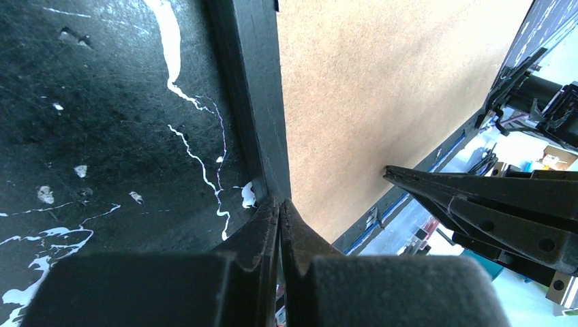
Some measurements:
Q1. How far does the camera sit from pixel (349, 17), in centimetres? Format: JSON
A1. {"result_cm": 12.4}

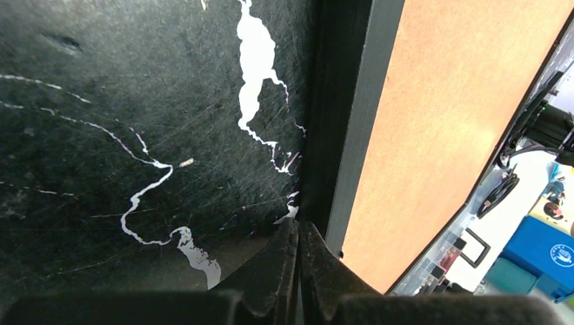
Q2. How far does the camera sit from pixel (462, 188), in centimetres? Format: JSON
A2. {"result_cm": 41.1}

